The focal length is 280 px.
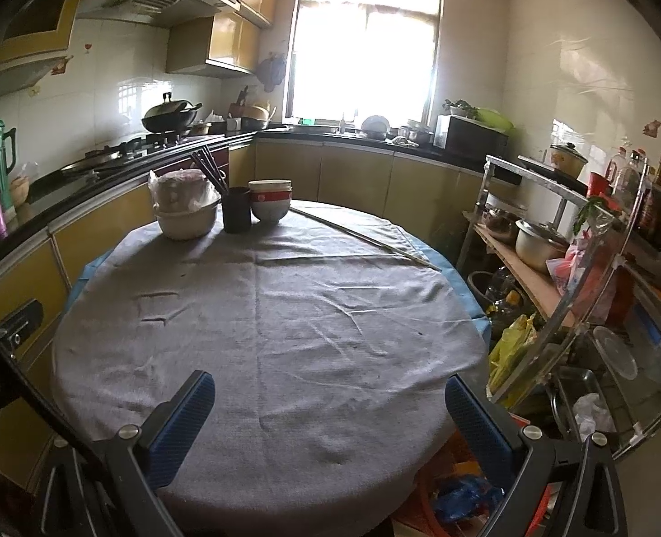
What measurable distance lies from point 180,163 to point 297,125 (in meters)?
1.110

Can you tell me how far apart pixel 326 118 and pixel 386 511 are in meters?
2.386

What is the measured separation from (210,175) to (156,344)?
430mm

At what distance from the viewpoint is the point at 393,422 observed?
0.285 metres

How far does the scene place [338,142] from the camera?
5.145 feet

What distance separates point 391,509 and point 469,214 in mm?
1638

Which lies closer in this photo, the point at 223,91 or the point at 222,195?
the point at 222,195

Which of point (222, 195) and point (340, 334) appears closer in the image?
point (340, 334)

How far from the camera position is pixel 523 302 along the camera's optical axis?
0.799 metres

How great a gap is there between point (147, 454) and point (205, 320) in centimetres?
37.4

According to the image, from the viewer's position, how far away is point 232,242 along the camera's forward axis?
623 mm

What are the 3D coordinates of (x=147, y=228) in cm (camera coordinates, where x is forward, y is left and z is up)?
(66.0, 51.9, 12.3)

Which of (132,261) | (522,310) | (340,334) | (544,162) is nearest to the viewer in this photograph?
(340,334)

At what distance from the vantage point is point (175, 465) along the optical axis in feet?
0.212

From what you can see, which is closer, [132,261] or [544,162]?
[132,261]

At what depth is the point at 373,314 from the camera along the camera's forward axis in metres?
0.455

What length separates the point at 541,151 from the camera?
118.0cm

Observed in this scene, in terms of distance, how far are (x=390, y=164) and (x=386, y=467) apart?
1609 mm

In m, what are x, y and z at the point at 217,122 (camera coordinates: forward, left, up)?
(1.614, 0.770, 1.023)

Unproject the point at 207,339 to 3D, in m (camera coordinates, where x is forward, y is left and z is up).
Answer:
(0.366, 0.180, -0.101)

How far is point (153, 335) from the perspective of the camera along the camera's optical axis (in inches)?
13.92

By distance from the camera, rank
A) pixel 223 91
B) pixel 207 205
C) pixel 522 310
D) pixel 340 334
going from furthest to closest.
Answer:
pixel 223 91, pixel 522 310, pixel 207 205, pixel 340 334

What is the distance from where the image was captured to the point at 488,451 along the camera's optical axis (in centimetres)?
6.4
